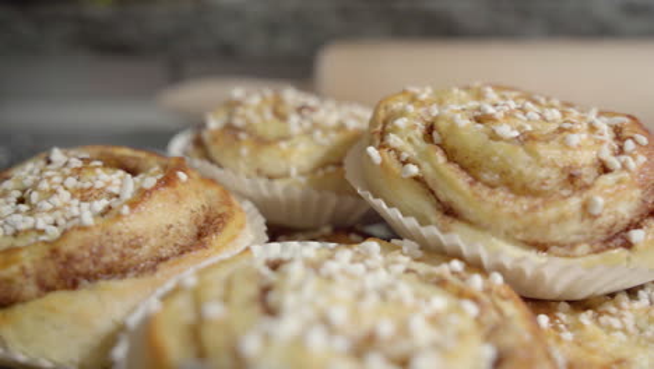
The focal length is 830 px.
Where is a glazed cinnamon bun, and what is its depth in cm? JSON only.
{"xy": [514, 175], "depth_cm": 25.7}
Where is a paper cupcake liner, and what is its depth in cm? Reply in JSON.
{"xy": [280, 194], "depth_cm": 31.5}
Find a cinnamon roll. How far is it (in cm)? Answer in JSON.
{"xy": [281, 154], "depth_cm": 31.7}
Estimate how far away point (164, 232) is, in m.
0.25
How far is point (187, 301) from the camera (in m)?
0.22
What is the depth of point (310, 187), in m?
0.31
